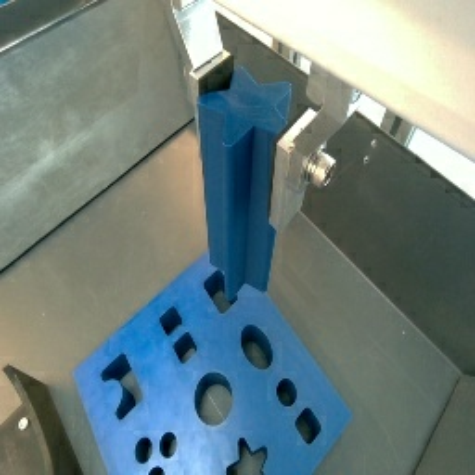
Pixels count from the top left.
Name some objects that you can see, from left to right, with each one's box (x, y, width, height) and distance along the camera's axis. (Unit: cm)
1. black curved bracket: [0, 366, 82, 109], 35.4 cm
2. blue board with holes: [74, 254, 277, 221], 33.1 cm

